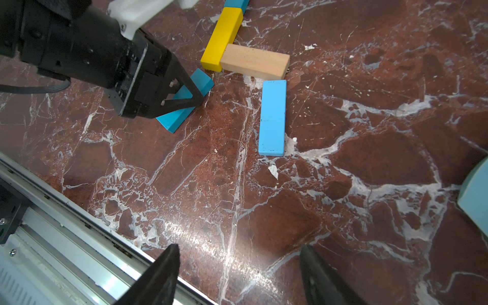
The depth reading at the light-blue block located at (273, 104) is 20.7 centimetres.
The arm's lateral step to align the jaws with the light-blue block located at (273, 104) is 4.0 centimetres right.
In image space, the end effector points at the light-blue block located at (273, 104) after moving up.
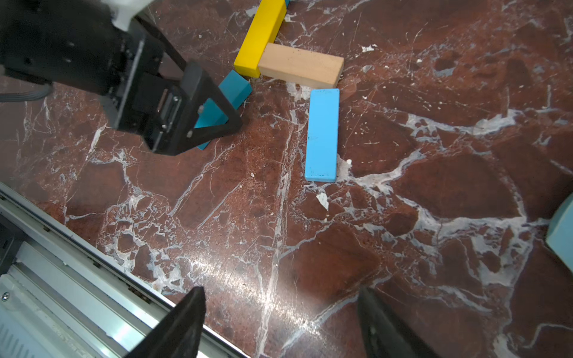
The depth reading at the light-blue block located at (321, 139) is 19.4 centimetres.
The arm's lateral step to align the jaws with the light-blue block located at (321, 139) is 3.8 centimetres right.
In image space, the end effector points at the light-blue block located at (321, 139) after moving up.
